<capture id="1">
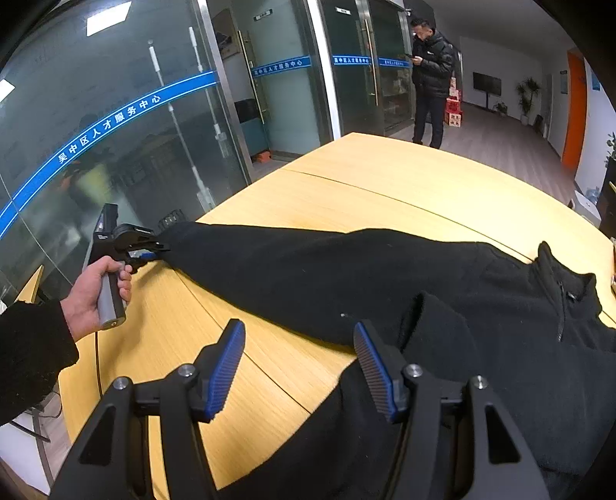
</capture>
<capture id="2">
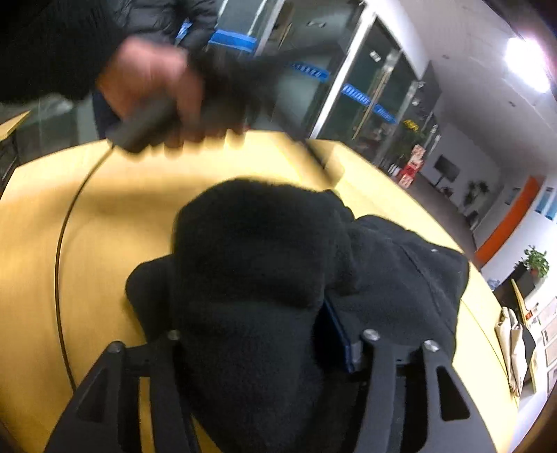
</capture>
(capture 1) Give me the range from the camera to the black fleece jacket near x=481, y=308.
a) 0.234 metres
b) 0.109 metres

a

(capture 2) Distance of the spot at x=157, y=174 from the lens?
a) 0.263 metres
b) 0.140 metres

a

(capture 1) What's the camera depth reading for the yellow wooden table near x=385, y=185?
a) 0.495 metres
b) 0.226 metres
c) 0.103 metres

a

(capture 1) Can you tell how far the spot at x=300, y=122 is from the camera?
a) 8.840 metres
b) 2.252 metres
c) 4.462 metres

b

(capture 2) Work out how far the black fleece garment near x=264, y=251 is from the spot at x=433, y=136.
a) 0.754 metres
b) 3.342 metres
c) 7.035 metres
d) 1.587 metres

c

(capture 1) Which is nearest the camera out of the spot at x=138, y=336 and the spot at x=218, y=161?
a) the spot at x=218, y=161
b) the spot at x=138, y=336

b

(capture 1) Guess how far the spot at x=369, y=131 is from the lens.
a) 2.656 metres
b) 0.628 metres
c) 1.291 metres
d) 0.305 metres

a

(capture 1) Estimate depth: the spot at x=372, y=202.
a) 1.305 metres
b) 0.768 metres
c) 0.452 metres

c

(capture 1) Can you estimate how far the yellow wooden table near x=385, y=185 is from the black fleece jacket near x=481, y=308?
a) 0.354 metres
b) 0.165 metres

a

